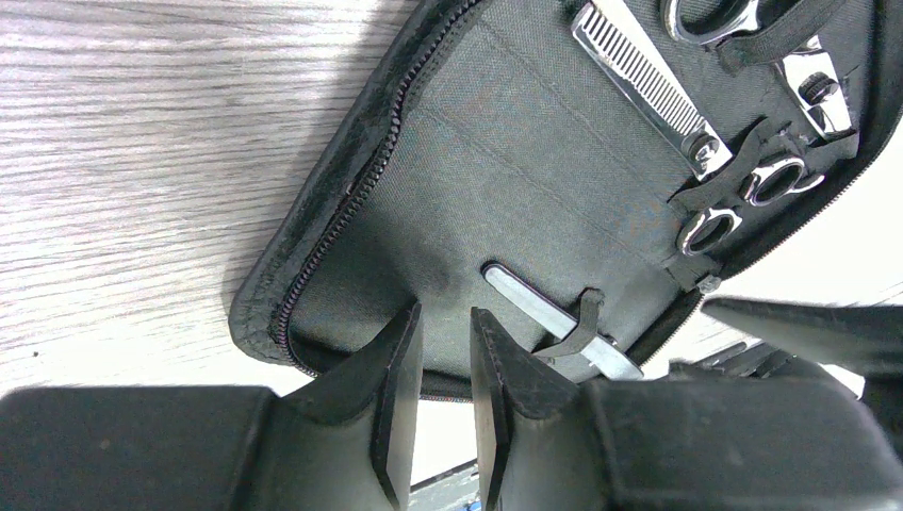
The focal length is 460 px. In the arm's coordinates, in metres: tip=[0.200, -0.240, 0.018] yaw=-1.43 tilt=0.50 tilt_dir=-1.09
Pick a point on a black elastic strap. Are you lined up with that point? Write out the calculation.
Black elastic strap: pixel (757, 48)
Spot straight below the gripper: (435, 303)
Offset right in the image ≈ 0.091 m
Offset up in the image ≈ 0.074 m
Image right, in the arm's axes = (cos(yaw), sin(yaw)) = (cos(-1.43), sin(-1.43)) = (0.140, -0.990)
Image up, in the arm's axes = (-sin(yaw), cos(yaw)) = (0.990, 0.140)
Move = offset right × image right + offset up × image up = 0.091 × (0.140, -0.990) + 0.074 × (0.990, 0.140) = (0.086, -0.080) m
Goal = tip + move = (0.200, -0.240) + (0.086, -0.080) = (0.286, -0.320) m
Length of the move = √(0.086² + (-0.080)²) = 0.117 m
Lined up (within 0.02 m)? 0.117 ≥ 0.02, so no
